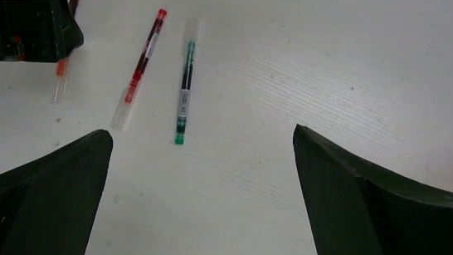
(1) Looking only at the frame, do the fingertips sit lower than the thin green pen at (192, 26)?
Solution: yes
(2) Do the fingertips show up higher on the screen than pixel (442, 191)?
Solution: yes
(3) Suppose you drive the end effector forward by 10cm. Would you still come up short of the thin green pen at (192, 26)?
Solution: yes
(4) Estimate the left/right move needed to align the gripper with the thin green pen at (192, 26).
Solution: left: 1.7cm
